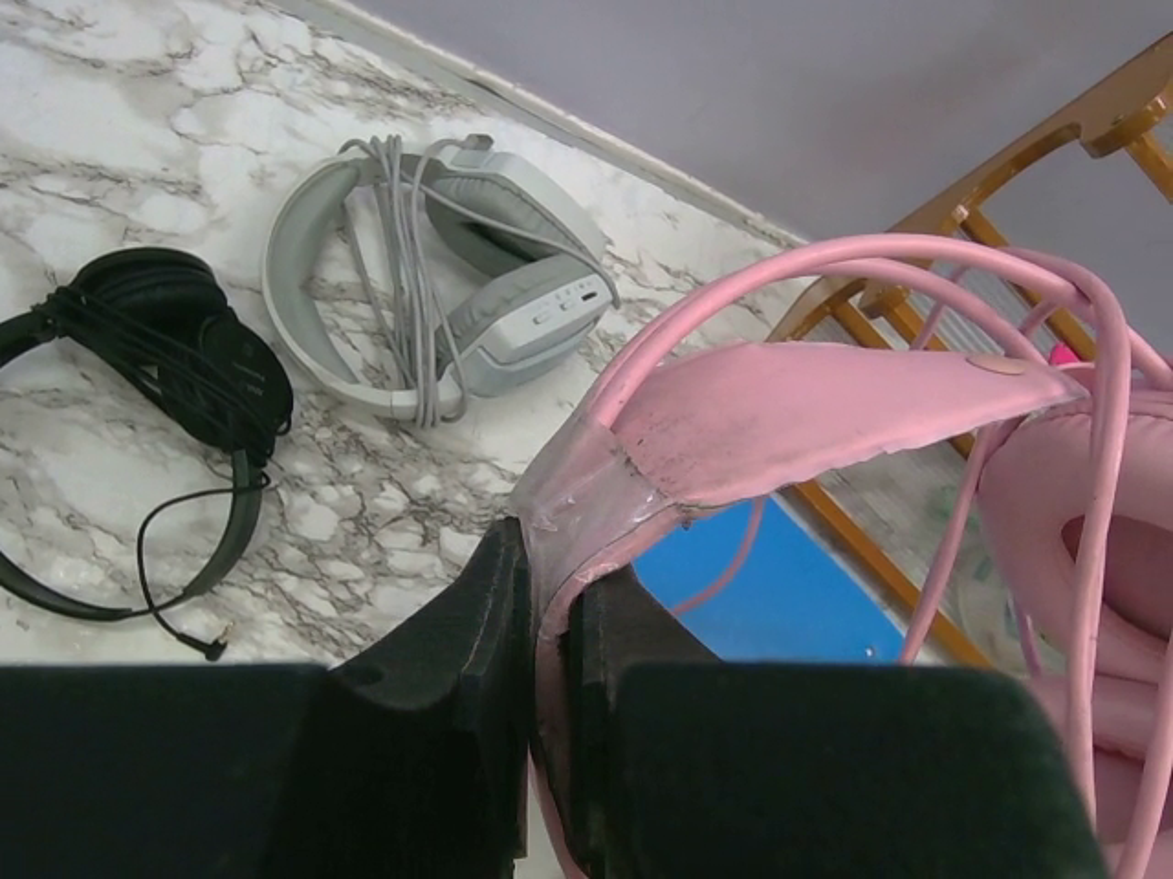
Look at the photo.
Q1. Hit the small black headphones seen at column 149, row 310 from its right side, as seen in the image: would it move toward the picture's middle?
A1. no

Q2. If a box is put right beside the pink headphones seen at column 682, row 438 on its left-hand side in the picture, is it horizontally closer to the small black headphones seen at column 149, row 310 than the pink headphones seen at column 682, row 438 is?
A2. yes

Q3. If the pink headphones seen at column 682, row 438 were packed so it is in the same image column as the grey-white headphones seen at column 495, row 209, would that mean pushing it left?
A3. yes

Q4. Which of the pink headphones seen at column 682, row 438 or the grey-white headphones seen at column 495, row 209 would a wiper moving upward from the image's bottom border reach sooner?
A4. the pink headphones

